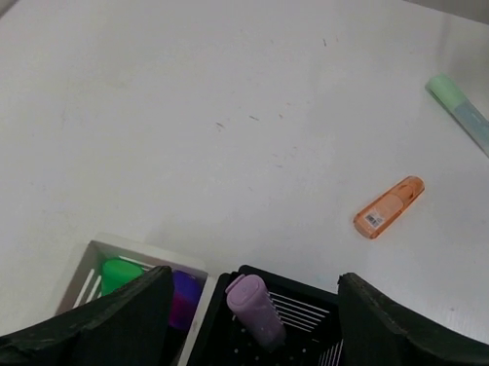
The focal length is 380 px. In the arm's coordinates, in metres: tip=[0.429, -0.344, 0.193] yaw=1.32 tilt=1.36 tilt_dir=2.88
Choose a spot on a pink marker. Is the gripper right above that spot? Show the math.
Pink marker: at (250, 302)
Where the gripper would land: (251, 358)
Gap right in the picture ≈ -0.002 m
Gap up in the picture ≈ 0.010 m
Picture right, in the arm's axes = (cos(yaw), sin(yaw)) = (cos(1.32), sin(1.32)) = (0.248, 0.969)
Picture up, in the arm's axes = (-sin(yaw), cos(yaw)) = (-0.969, 0.248)
Move = gap right × picture right + gap up × picture up = -0.002 × (0.248, 0.969) + 0.010 × (-0.969, 0.248) = (-0.010, 0.001) m
Target = tip + move = (0.429, -0.344) + (-0.010, 0.001) = (0.419, -0.343) m
Length of the move = √((-0.010)² + 0.001²) = 0.010 m
Lined up (within 0.02 m)? 0.010 < 0.02, so yes
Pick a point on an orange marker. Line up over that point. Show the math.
Orange marker: at (371, 221)
Where the gripper would land: (251, 358)
Gap right in the picture ≈ 0.105 m
Gap up in the picture ≈ 0.119 m
Picture right, in the arm's axes = (cos(yaw), sin(yaw)) = (cos(1.32), sin(1.32)) = (0.248, 0.969)
Picture up, in the arm's axes = (-sin(yaw), cos(yaw)) = (-0.969, 0.248)
Move = gap right × picture right + gap up × picture up = 0.105 × (0.248, 0.969) + 0.119 × (-0.969, 0.248) = (-0.089, 0.131) m
Target = tip + move = (0.429, -0.344) + (-0.089, 0.131) = (0.340, -0.213) m
Length of the move = √((-0.089)² + 0.131²) = 0.158 m
Lined up before moving (within 0.02 m)? 0.158 ≥ 0.02, so no
